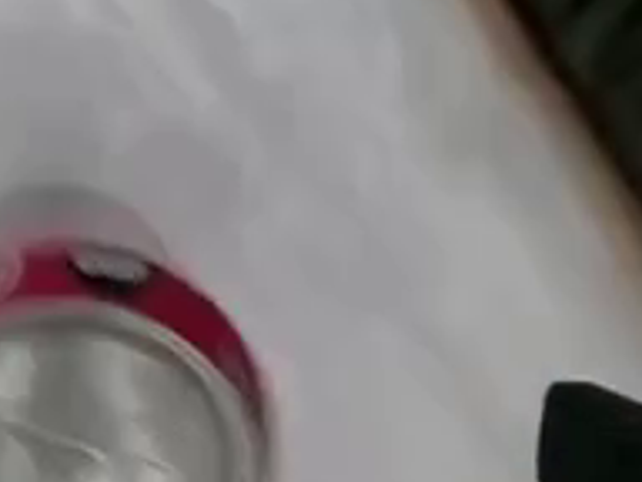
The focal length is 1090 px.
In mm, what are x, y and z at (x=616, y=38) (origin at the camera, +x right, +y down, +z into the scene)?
(64, -45, 267)

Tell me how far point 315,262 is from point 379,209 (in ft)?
0.068

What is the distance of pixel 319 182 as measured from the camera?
0.278 m

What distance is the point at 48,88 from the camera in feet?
0.845

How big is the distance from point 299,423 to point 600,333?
0.081 metres

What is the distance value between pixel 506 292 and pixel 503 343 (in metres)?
0.013

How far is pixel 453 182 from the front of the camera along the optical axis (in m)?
0.287

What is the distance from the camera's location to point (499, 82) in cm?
28.7

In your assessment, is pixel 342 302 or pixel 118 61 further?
pixel 342 302

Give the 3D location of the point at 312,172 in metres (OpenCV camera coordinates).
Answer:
(-0.003, -0.017, 0.277)

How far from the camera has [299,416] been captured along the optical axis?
0.284 metres

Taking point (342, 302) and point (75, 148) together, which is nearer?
point (75, 148)

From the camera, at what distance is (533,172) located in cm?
29.2

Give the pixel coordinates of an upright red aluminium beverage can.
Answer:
(78, 460)

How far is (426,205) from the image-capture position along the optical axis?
0.938 ft

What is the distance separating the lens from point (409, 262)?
287 millimetres

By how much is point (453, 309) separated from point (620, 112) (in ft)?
0.201
